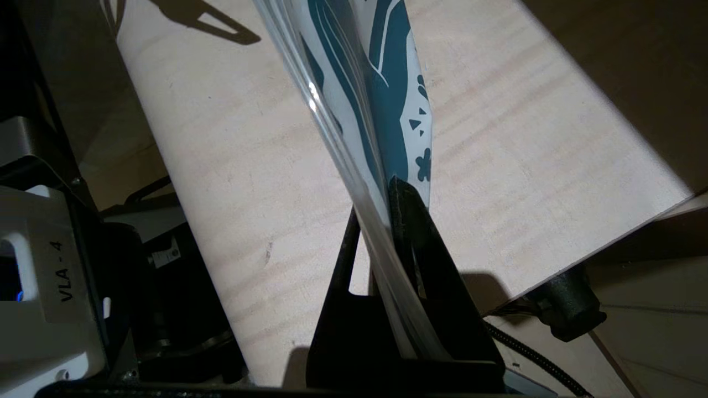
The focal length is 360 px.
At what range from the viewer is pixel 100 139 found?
3.866ft

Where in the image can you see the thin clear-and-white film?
[382, 110]

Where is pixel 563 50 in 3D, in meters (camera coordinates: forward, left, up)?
(0.174, -0.100, 0.073)

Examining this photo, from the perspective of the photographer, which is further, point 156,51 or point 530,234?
point 156,51

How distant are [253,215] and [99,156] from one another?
4.213 feet

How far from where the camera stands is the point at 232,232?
0.174 m

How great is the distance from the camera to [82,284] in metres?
0.342

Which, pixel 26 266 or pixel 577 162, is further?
pixel 26 266

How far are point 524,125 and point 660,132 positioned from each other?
2.28 inches

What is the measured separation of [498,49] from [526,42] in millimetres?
14

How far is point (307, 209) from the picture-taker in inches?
6.71

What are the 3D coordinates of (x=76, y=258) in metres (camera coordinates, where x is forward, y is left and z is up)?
(0.352, 0.284, -0.060)

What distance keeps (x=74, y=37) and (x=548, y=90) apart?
171.2 cm

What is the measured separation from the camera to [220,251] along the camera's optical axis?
0.175 meters

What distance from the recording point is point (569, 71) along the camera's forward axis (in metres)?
0.171

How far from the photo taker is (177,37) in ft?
0.679

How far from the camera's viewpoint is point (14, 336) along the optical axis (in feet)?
0.860

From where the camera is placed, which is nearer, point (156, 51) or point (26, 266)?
point (156, 51)
